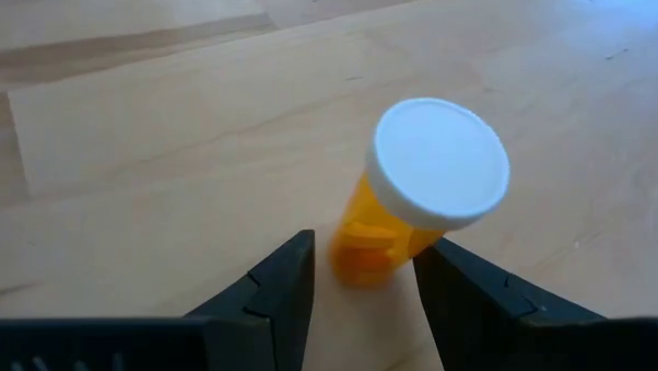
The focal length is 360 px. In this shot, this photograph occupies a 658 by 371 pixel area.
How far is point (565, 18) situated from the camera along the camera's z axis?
6.92 inches

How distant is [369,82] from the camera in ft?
0.42

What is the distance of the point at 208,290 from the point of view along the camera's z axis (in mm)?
91

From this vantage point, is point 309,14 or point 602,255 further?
point 309,14

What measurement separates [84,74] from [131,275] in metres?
0.07

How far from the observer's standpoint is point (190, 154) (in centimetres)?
10.4

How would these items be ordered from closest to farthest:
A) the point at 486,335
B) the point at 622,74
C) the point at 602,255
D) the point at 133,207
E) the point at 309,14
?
the point at 486,335
the point at 133,207
the point at 602,255
the point at 309,14
the point at 622,74

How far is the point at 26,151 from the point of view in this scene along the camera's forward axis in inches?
3.75

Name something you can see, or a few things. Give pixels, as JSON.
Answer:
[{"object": "upright orange bottle", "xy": [412, 199]}]

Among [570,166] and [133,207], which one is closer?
[133,207]

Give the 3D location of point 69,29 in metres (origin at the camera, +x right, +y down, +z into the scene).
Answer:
(-0.085, -0.051, 0.114)

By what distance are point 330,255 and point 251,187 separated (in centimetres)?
3.0

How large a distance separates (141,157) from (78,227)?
0.02 metres

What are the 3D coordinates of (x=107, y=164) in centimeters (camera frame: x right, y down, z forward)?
(-6.2, -0.6, 9.8)

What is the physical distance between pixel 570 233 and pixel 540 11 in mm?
120

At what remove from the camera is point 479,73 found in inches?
5.66

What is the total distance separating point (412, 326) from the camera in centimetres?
9.9

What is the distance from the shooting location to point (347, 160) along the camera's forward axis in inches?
4.49
